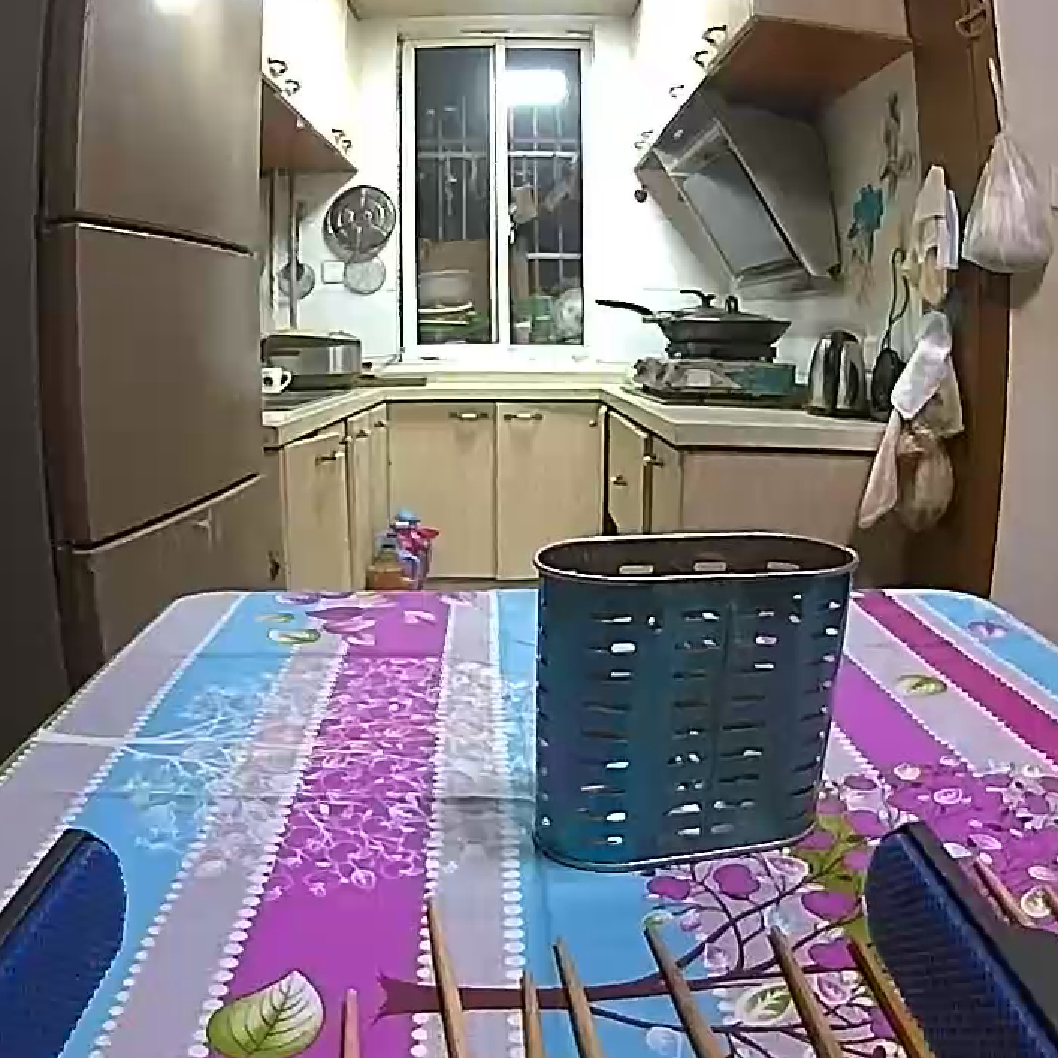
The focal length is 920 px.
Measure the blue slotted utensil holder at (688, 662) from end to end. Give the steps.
Real span ≈ 15.8 cm
Endpoints: (694, 856), (696, 534)
Span in the image = sqrt((696 - 694)^2 + (856 - 534)^2) = 322 px
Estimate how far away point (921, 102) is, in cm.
160.1
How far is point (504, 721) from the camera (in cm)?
57.6
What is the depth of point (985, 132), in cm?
138.4
